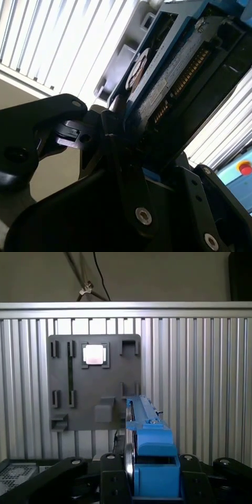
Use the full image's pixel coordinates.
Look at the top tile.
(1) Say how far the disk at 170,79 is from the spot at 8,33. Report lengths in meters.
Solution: ~0.45 m.
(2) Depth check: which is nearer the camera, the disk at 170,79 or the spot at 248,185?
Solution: The disk at 170,79.
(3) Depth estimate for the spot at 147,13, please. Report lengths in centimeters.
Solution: ~39 cm.
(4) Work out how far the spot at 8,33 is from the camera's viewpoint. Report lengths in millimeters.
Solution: ~428 mm.
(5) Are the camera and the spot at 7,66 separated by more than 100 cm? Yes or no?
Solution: No.
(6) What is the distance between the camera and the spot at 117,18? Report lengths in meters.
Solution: ~0.41 m.
